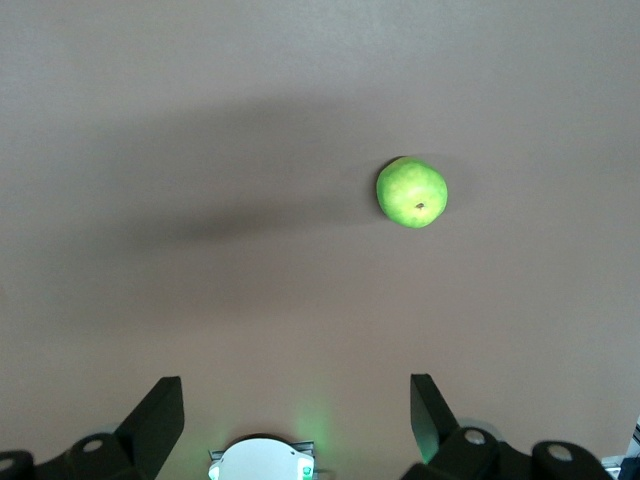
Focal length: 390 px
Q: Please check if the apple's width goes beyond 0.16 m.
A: Nope
